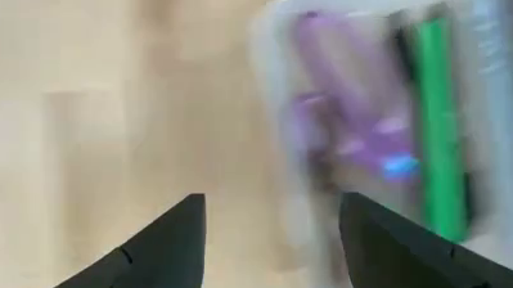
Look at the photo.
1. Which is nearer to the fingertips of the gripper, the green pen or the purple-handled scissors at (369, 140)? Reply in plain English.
Should be the purple-handled scissors.
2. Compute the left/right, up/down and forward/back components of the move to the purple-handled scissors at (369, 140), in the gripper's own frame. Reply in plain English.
Move the gripper 58 mm to the right, 24 mm down and 122 mm forward.
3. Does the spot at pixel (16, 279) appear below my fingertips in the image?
Yes.
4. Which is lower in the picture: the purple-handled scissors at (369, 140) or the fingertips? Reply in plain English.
In the picture, the fingertips appear lower than the purple-handled scissors at (369, 140).
